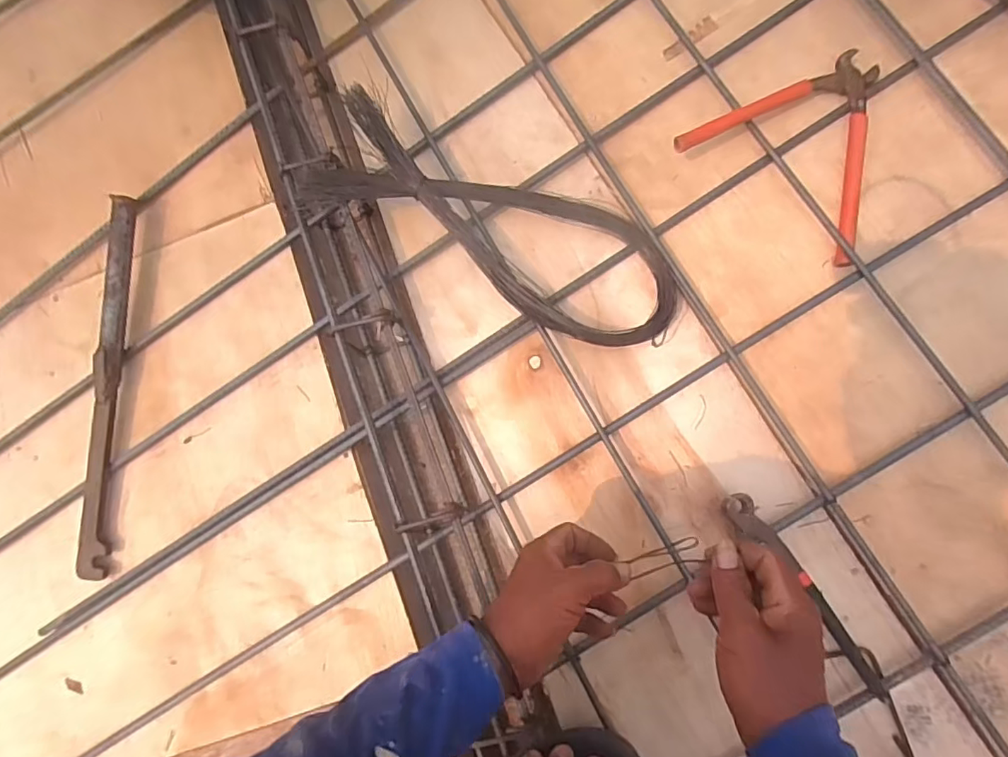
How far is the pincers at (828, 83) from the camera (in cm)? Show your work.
Endpoints: (674, 147), (865, 147)
True span ≈ 19.6 cm
Span in the image = 865 - 674 = 191 px
Focal length ≈ 540 px
Depth = focal length × true span / span in the image = 540 × 19.6 / 191 = 55.4 cm
